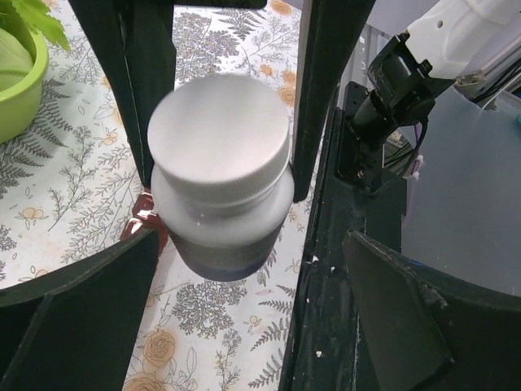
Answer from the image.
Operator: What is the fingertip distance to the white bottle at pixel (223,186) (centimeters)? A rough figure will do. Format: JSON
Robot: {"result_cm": 7}
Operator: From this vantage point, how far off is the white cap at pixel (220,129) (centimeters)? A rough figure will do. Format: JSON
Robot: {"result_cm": 9}
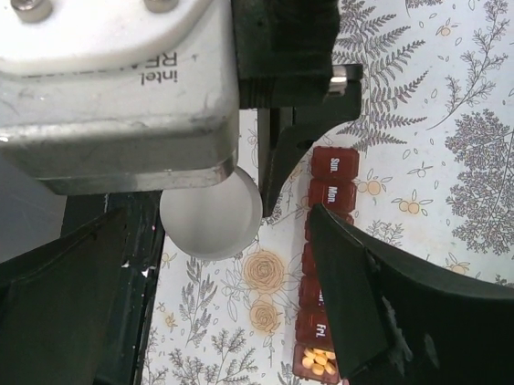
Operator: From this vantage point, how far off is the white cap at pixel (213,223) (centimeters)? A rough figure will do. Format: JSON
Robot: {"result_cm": 15}
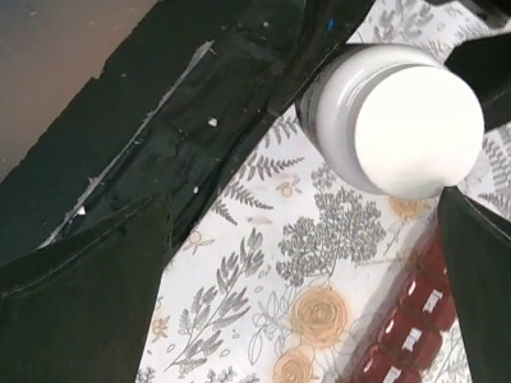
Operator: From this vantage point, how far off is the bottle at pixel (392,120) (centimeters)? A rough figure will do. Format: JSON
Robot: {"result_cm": 14}
